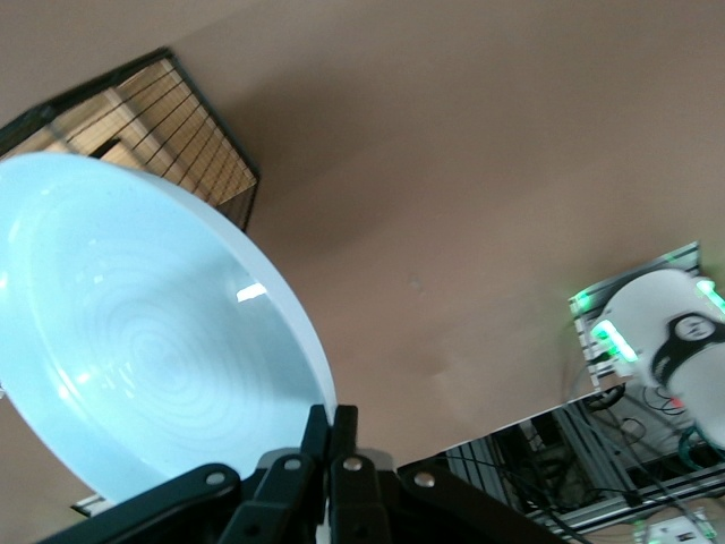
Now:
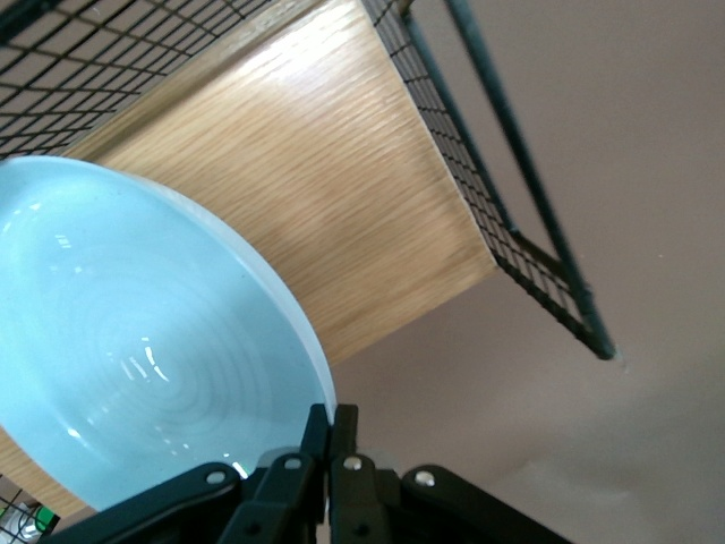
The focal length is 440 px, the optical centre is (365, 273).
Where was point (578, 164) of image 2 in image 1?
[367, 152]
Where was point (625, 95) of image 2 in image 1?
[397, 105]
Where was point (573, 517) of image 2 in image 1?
[397, 389]
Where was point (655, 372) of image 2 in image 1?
[444, 295]
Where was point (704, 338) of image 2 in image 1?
[478, 273]
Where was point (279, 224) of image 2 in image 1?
hidden
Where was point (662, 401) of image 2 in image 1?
[452, 315]
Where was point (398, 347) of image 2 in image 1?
hidden
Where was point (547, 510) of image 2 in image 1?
[377, 384]
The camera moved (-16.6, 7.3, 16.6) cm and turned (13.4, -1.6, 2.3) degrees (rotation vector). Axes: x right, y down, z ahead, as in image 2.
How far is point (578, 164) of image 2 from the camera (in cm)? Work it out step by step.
In image 1: (367, 152)
Lens distortion: small
Without the rotation = (367, 152) rotated by (-13.4, 1.6, -2.3) degrees = (376, 258)
Parallax in x = 376 - 578 = -202 px
Pixels from centre = 376 - 365 = 11 px
Depth = (focal length · move right - pixels from centre · move ahead) / parallax = (440 · (-16.6) - 11 · 16.6) / (-202) = (-7304 - 182.6) / (-202) = -7486.6 / (-202) = 37.1 cm
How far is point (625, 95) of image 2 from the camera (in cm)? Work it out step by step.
In image 1: (397, 105)
Lens distortion: small
Without the rotation = (397, 105) rotated by (-13.4, 1.6, -2.3) degrees = (403, 214)
Parallax in x = 403 - 625 = -222 px
Pixels from centre = 403 - 365 = 38 px
Depth = (focal length · move right - pixels from centre · move ahead) / parallax = (440 · (-16.6) - 38 · 16.6) / (-222) = (-7304 - 630.8) / (-222) = -7934.8 / (-222) = 35.7 cm
